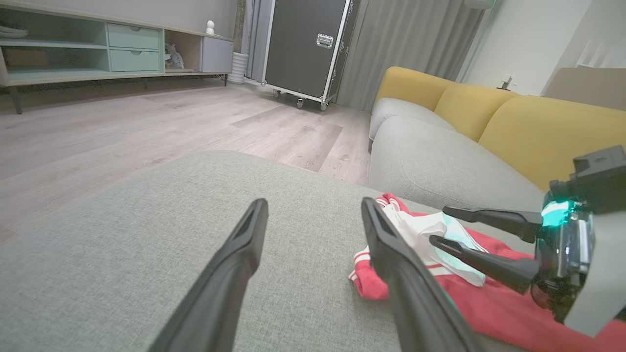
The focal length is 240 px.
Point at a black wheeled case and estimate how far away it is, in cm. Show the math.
Pixel: (302, 44)
Opposite edges: (268, 45), (338, 56)
Apparent size = √((338 - 268)² + (56 - 45)²) = 71 px
True size ≈ 70.9 cm
Distance = focal length · true size / apparent size = 240 · 70.9 / 71 = 239.7 cm
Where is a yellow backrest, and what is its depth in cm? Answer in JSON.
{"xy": [538, 127], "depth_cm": 100.5}
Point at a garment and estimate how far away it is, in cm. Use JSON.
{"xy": [469, 303], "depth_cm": 22.0}
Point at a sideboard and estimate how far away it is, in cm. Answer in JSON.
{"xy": [98, 48], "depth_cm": 139.7}
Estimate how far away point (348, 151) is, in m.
1.761
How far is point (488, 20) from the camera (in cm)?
256.0
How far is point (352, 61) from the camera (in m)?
3.257
